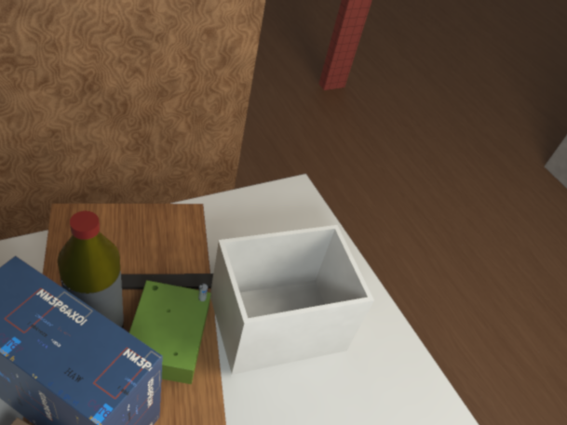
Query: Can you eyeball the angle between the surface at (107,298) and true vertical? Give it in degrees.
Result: 0
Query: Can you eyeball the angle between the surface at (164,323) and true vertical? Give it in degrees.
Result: 90
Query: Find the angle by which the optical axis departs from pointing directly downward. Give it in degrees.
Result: 44
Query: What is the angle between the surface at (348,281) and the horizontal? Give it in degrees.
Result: 90
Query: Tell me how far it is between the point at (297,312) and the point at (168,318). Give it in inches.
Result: 7.1
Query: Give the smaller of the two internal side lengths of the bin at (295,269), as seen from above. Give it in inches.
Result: 4.5
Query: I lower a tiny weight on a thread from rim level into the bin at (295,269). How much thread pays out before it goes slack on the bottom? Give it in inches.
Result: 4.9
